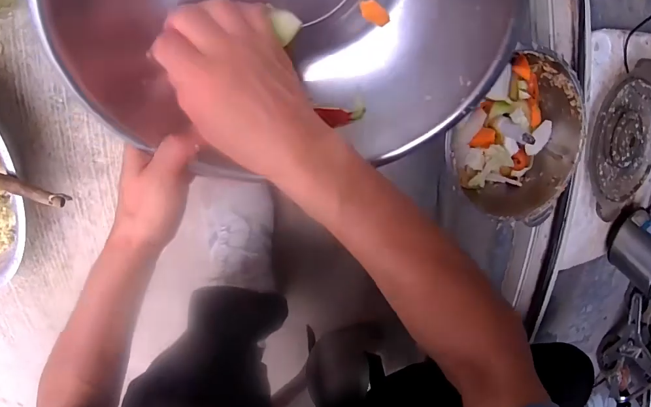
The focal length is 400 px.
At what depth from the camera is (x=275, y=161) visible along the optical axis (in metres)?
0.255

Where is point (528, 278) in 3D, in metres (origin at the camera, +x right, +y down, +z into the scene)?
(0.297, 0.113, 0.523)

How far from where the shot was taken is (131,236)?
0.269 m

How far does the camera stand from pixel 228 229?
51.0cm

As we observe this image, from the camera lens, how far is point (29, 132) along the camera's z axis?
0.468 metres

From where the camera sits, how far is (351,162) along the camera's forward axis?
26.9cm

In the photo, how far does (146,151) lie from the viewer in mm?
264

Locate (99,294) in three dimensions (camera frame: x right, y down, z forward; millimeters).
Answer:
(-175, 78, 279)

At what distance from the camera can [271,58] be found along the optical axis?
0.830ft

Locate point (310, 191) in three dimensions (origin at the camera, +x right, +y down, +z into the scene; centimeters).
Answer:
(-1.0, -0.7, 25.7)

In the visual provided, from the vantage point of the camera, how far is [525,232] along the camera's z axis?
1.620 ft

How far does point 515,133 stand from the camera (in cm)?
36.3
